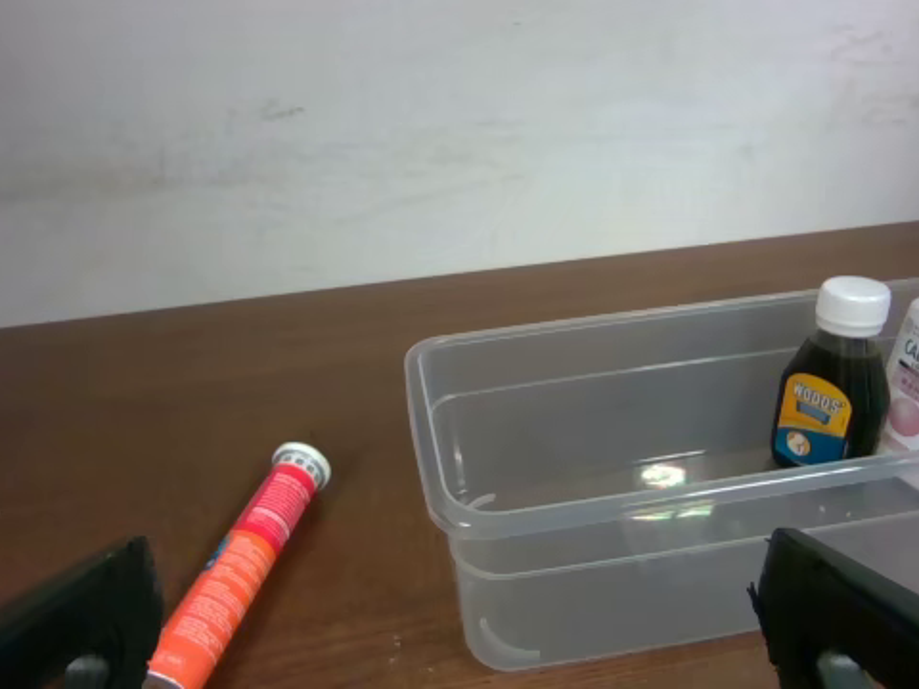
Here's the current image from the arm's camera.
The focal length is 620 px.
In the left-right direction, the orange tube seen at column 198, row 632 is displaced from the claw by 11.2 centimetres left.
In this image, the dark bottle sits on the gripper's right.
Along the camera's viewing axis, the dark bottle is 31.8 centimetres out.
The remaining forward travel before the fingers are even with the orange tube is 10.9 centimetres.
In the wrist view, the vertical jog that puts the tool tip in line with the orange tube is 15.0 centimetres down.
